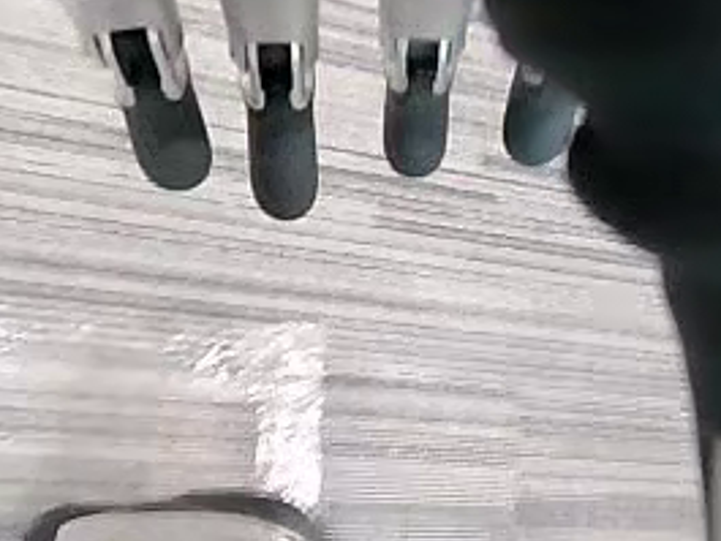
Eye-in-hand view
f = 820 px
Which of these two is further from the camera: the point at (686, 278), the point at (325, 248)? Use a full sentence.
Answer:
Depth comparison of the point at (686, 278) and the point at (325, 248): the farther is the point at (325, 248).
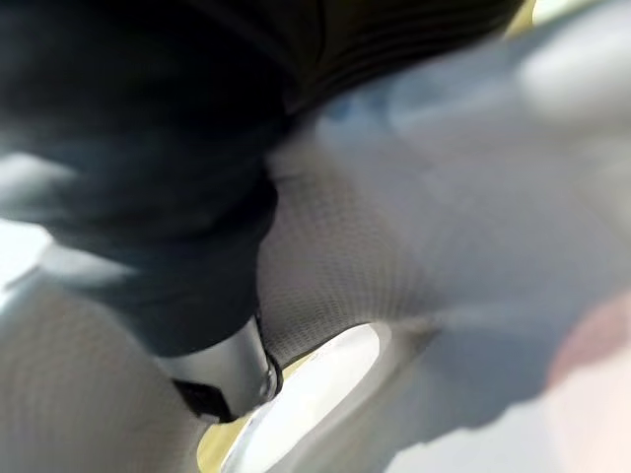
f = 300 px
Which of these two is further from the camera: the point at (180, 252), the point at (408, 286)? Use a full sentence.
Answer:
Depth comparison of the point at (180, 252) and the point at (408, 286): the farther is the point at (408, 286).
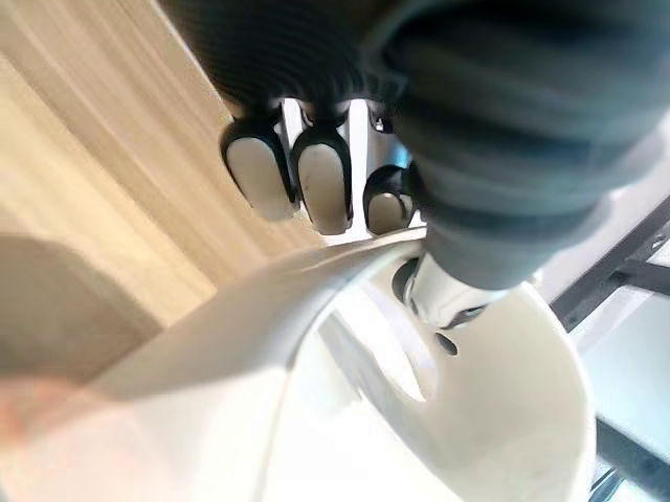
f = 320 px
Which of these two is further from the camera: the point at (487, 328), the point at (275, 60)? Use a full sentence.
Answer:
Depth comparison of the point at (487, 328) and the point at (275, 60): the farther is the point at (487, 328).
